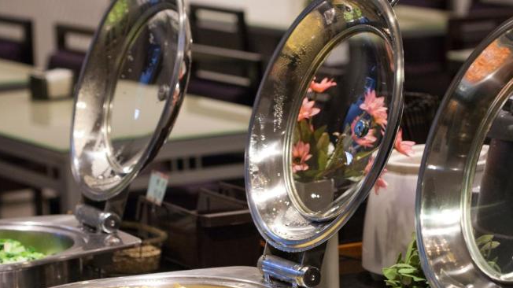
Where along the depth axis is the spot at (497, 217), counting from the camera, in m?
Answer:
Roughly 2.59m.
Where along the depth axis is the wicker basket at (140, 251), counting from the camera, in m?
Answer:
Roughly 3.40m.
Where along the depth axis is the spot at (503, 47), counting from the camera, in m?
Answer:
Roughly 2.58m.
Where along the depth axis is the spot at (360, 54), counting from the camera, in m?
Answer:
Roughly 2.85m.
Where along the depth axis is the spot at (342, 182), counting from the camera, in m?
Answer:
Roughly 2.84m.
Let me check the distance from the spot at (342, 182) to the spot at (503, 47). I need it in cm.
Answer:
I get 38cm.
